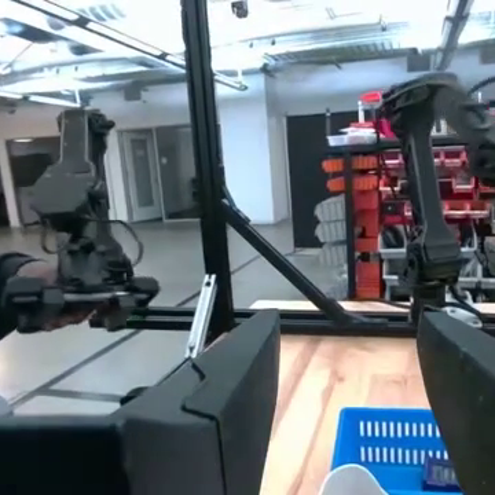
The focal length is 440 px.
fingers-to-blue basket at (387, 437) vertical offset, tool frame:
Down 25.1 centimetres.
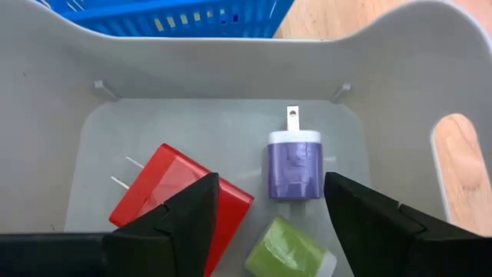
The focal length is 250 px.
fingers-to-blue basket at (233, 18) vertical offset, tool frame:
Up 7.0 centimetres.
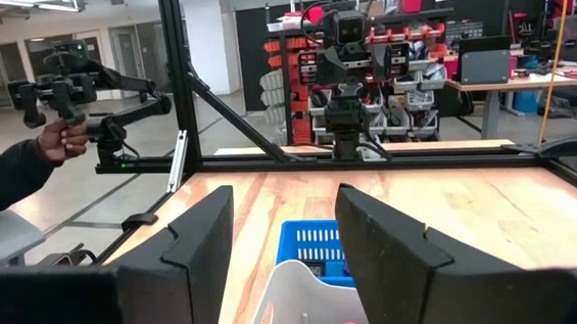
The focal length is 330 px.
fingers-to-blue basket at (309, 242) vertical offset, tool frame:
Down 20.8 centimetres.
